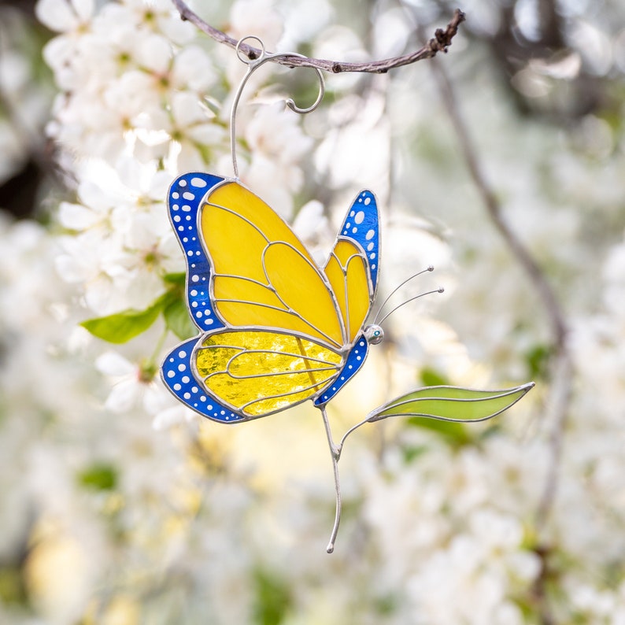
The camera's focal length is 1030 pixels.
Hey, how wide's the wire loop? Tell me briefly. Maybe 0.050 meters.
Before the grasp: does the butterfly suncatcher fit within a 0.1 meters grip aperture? no
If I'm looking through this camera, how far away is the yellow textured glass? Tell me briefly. The camera is 0.514 meters from the yellow textured glass.
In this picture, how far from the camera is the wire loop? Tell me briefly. 0.522 meters or so.
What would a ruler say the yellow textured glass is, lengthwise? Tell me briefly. About 0.071 meters, I think.
